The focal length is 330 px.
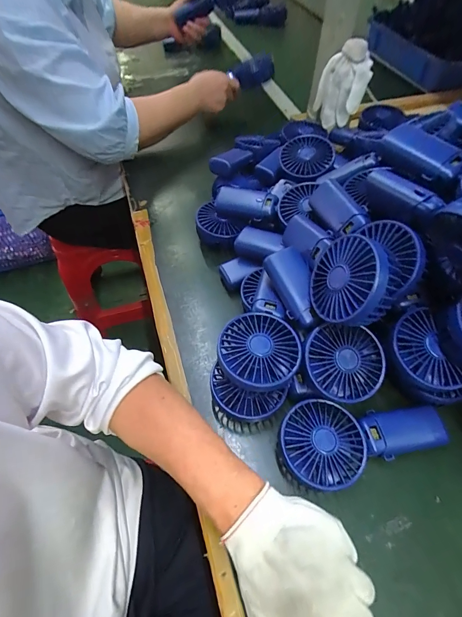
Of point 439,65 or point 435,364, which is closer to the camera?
point 435,364

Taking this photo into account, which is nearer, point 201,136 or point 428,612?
point 428,612

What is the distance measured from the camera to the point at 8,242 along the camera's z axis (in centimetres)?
132.8

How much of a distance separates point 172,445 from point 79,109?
22.07 inches

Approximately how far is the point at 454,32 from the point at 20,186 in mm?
1070

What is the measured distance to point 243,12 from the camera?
1.08m

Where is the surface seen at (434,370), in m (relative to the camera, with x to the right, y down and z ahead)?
(0.208, 0.063, 0.334)

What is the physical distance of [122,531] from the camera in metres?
0.41

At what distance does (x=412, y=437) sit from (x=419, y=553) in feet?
0.35

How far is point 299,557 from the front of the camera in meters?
0.26

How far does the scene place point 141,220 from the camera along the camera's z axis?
57.7 cm

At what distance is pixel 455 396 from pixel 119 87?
2.360 feet

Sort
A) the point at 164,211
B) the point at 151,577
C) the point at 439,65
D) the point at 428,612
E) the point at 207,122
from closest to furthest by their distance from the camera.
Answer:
the point at 428,612 < the point at 151,577 < the point at 164,211 < the point at 207,122 < the point at 439,65

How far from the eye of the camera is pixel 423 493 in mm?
344

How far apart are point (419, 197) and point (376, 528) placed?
0.33 m

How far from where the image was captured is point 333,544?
0.886 feet

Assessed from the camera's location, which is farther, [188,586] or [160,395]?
[188,586]

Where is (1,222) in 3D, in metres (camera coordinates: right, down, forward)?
(-0.866, -0.325, 1.233)

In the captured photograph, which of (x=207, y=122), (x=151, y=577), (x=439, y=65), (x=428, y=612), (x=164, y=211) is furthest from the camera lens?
(x=439, y=65)

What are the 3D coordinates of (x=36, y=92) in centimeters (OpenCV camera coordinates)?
(-32.1, -35.5, 53.9)

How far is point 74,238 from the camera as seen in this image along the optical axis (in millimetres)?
887

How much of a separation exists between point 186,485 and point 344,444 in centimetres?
16.2

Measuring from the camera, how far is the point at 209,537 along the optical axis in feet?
1.06
